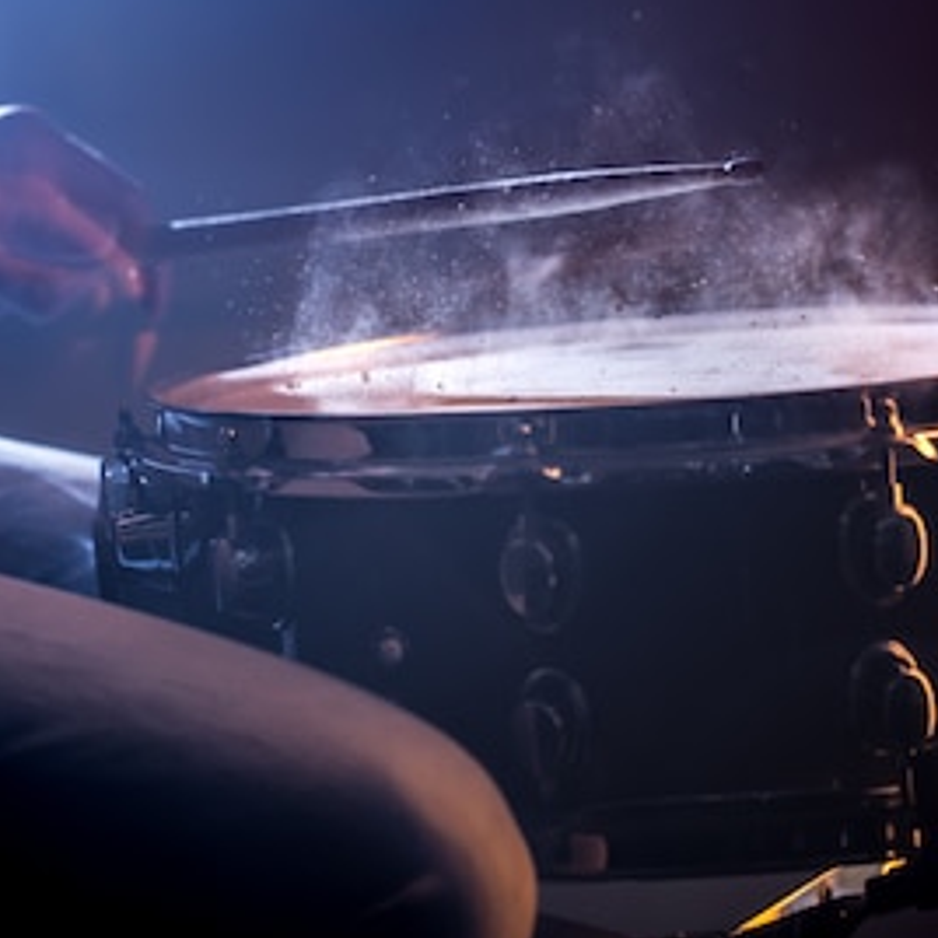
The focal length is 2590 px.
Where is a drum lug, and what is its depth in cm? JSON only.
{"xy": [887, 516], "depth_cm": 80.2}
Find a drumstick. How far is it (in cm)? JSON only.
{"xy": [442, 208], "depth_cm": 97.2}
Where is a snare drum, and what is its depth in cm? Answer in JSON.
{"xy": [729, 565], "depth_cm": 80.8}
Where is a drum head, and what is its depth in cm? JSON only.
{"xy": [666, 386], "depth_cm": 88.7}
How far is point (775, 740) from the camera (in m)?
0.811
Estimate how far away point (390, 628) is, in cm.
83.9
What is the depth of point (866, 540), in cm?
80.3
